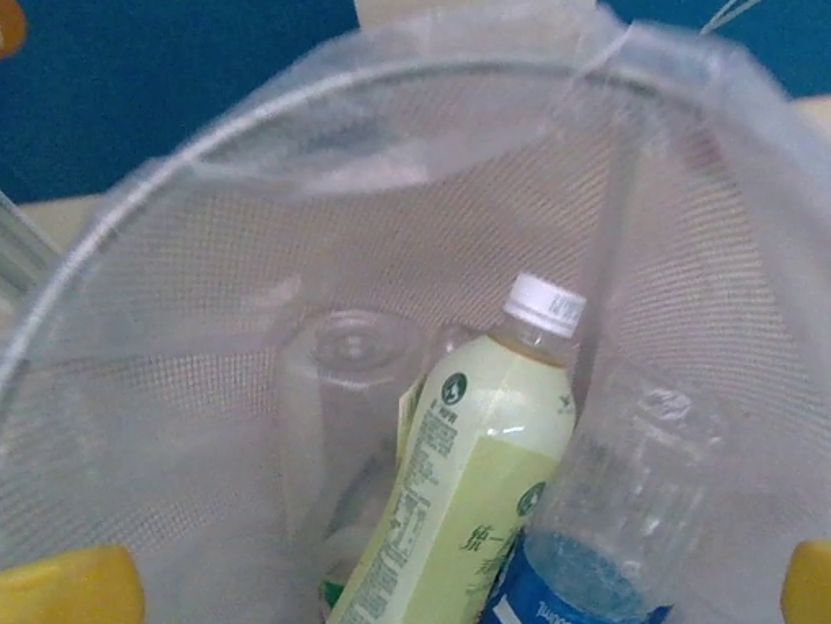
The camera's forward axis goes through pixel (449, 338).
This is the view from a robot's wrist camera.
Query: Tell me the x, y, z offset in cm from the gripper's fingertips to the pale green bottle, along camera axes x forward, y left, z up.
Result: [15.6, 0.2, -3.0]
